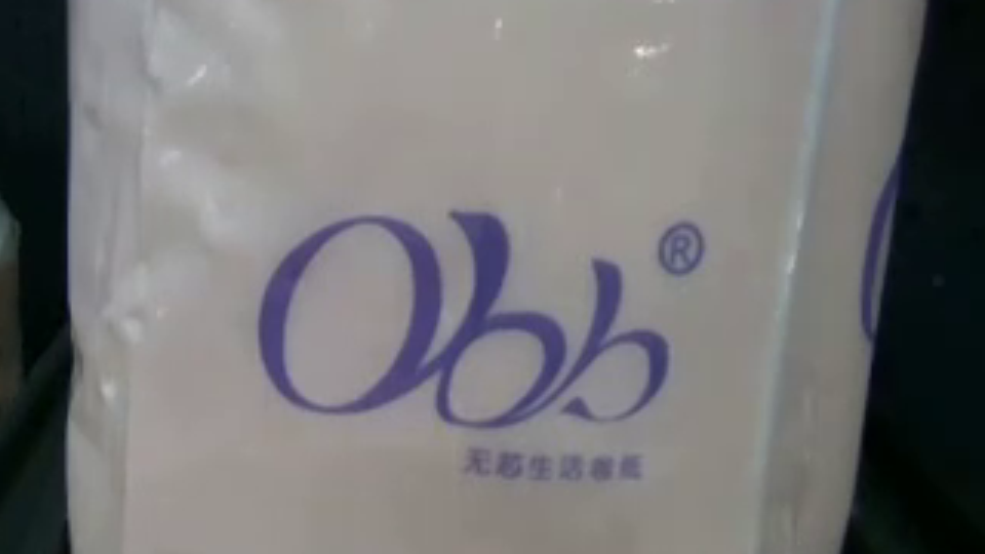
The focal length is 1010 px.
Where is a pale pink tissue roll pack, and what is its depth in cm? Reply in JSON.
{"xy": [494, 41], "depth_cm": 6.5}
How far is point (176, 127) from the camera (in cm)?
7.0
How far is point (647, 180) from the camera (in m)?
0.07
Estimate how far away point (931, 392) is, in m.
0.44
